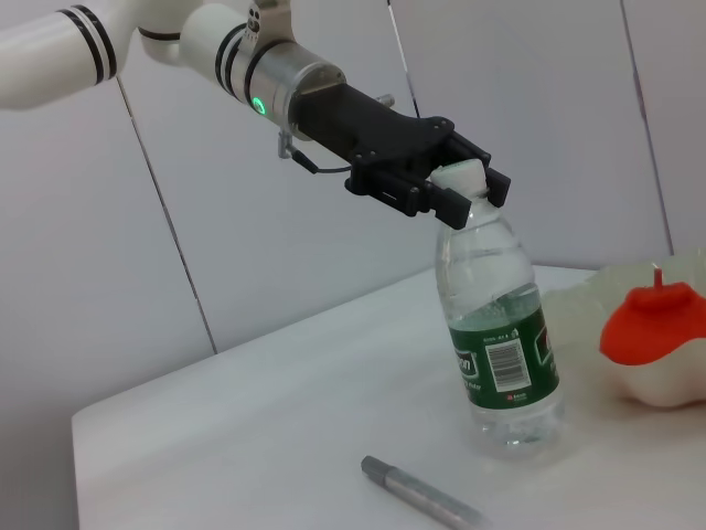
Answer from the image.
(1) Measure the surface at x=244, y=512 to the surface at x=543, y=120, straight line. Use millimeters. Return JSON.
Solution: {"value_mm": 568}
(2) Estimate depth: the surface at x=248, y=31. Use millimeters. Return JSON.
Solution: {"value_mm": 461}
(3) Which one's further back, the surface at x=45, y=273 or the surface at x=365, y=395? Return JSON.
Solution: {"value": "surface at x=45, y=273"}
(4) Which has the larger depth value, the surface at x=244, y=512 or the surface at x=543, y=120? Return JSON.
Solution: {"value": "surface at x=543, y=120"}
